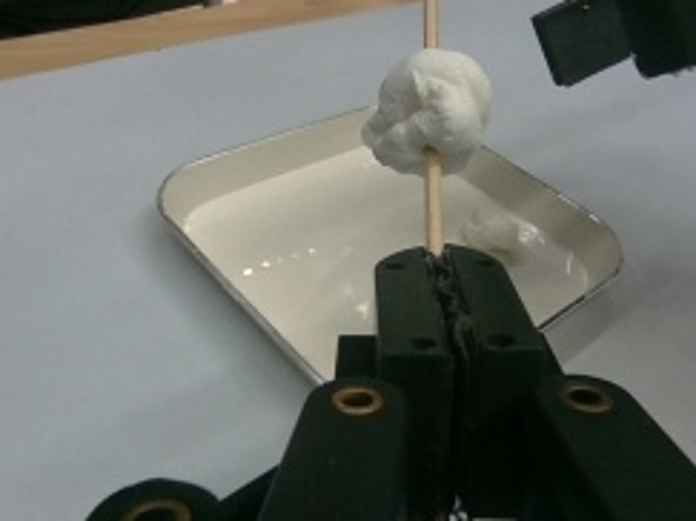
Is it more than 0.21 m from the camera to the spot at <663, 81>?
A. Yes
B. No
A
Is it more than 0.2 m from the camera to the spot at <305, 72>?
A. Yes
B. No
A
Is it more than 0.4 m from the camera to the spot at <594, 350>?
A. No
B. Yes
A
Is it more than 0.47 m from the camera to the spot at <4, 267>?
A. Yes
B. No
B
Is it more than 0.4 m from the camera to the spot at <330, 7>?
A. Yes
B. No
A
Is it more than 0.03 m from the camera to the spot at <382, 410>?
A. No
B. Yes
B
